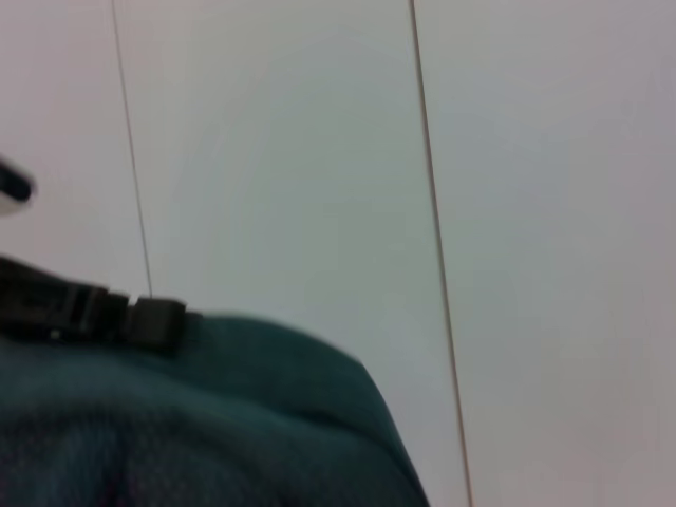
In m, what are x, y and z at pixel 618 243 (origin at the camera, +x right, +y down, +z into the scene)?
(0.171, -0.008, 0.404)

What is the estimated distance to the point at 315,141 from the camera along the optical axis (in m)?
0.525

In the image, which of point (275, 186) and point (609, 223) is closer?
point (609, 223)

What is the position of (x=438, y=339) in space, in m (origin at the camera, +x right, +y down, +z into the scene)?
(0.070, 0.062, 0.474)

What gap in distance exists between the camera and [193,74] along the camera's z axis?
1.975ft

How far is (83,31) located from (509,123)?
1.625 feet

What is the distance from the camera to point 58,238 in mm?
766

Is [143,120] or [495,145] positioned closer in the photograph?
[495,145]

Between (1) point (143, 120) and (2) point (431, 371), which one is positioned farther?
(1) point (143, 120)

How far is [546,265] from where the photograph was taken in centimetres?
42.8

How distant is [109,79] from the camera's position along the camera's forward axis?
0.678 m

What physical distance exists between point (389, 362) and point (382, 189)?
0.135 metres

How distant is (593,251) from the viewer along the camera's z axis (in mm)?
412

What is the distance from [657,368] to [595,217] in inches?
3.95

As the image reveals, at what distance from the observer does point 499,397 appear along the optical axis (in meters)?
0.451

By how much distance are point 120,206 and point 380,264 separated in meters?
0.332

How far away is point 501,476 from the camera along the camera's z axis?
1.486 feet

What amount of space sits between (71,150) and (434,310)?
0.483 metres

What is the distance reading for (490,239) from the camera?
0.448m

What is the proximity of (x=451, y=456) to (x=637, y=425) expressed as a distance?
13.2 cm

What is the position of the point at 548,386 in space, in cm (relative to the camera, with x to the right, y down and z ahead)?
(13.7, 8.8, 43.2)
